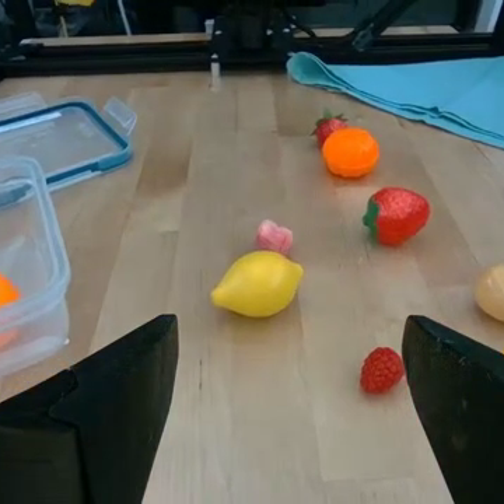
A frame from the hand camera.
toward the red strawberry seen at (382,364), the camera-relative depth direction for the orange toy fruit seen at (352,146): closer
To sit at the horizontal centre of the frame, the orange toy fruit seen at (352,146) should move left.
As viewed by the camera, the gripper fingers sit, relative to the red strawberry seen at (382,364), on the left.
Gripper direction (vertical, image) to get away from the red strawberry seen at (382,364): up.
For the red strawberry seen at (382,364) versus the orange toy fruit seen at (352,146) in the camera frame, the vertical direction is down.
